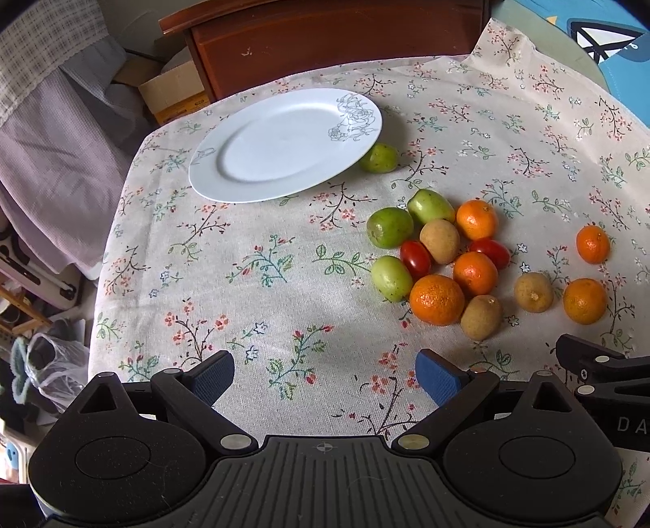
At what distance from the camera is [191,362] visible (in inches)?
7.57

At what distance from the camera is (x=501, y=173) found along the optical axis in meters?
0.244

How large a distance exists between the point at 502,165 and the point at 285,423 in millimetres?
296

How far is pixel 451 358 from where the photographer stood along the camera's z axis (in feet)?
0.556

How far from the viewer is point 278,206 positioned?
25.7 cm

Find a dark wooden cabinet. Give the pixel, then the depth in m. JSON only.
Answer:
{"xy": [325, 41], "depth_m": 0.329}

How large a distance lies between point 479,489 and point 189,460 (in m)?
0.059

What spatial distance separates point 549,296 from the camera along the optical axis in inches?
6.22

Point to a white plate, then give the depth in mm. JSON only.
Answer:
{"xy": [284, 146], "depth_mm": 291}

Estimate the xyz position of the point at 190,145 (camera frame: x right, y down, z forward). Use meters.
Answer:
(-0.177, -0.176, 0.337)

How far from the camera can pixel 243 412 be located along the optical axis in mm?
171

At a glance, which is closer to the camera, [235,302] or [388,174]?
[235,302]

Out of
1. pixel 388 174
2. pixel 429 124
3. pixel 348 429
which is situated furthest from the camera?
pixel 429 124

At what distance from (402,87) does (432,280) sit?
0.304m

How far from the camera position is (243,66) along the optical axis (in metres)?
0.337

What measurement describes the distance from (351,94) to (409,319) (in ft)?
0.877

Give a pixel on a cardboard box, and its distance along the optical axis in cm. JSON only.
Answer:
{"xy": [175, 94], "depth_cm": 43.3}

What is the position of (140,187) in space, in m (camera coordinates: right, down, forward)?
(-0.225, -0.113, 0.304)

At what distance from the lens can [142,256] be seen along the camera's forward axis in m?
0.250

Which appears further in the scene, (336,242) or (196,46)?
(196,46)
